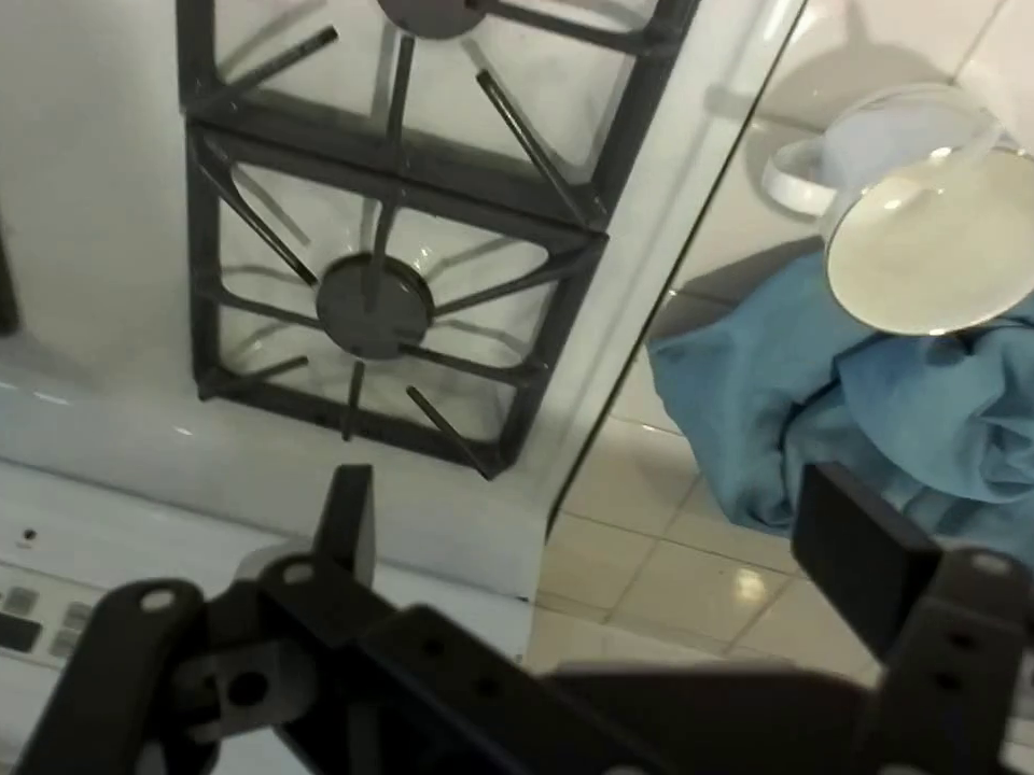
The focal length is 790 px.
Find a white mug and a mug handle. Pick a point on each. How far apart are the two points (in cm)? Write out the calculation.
White mug: pixel (936, 206), depth: about 36.7 cm
Mug handle: pixel (802, 195), depth: about 33.6 cm
Offset across the image: about 7.6 cm
Depth offset = 36.7 - 33.6 = 3.1 cm
Straight-line distance = sqrt(offset across the image^2 + depth offset^2) = sqrt(7.6^2 + 3.1^2) = 8.2 cm
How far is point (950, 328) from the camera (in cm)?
34.8
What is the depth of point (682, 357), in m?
0.476
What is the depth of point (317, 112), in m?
0.452
